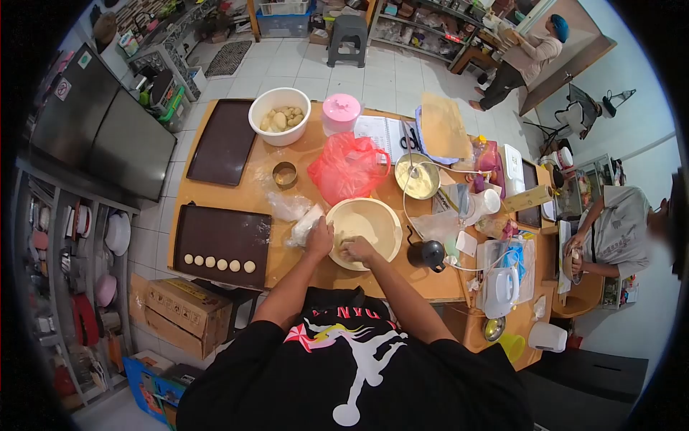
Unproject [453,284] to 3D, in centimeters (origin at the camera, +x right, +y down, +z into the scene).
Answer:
(39.0, 22.9, 74.4)

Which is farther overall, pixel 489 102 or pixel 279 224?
pixel 489 102

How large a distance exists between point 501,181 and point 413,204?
46.5cm

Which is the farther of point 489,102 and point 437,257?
point 489,102

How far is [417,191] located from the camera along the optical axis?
0.748 metres

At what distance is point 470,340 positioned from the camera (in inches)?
27.56

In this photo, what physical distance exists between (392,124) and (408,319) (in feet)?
2.332

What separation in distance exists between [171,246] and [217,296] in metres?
0.336

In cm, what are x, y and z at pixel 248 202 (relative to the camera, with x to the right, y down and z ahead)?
(-34.1, -7.0, 69.0)

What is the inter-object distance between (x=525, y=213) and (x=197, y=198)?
151.0cm

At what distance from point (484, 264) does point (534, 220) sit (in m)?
0.555

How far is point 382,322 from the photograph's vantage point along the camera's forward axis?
1.195 feet

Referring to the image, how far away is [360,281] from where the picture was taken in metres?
0.697

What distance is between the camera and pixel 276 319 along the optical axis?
353 mm

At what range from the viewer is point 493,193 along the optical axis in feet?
2.216

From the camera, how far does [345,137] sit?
682 mm

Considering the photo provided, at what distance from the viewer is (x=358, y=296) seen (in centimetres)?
49.3

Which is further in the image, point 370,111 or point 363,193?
point 370,111

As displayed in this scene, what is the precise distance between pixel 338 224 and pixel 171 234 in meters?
0.629

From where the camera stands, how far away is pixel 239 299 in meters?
0.923

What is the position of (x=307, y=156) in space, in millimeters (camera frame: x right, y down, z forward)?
(-149, -238, 744)
